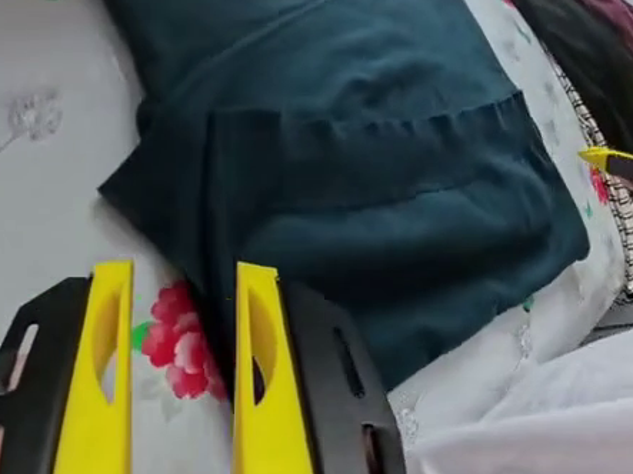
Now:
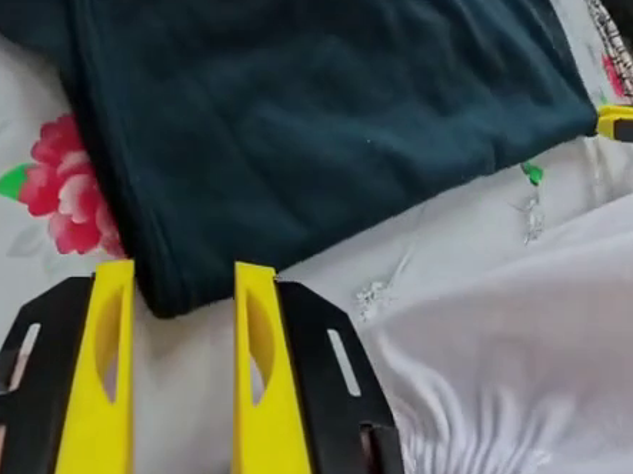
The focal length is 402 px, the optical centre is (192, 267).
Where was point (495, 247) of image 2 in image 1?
[493, 371]
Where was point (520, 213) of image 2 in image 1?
[515, 338]
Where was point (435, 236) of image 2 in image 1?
[448, 369]
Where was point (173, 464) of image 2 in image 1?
out of view
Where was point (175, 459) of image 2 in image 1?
out of view
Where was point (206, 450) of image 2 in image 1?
out of view
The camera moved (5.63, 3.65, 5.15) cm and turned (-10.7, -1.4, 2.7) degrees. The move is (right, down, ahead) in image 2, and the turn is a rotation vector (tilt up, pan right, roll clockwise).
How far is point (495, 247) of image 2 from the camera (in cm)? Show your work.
Match in image 1: (493, 371)
Lens distortion: too large to triangulate
Depth ≈ 22.7 cm
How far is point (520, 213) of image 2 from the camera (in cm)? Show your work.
Match in image 1: (515, 338)
Lens distortion: too large to triangulate
Depth ≈ 23.9 cm
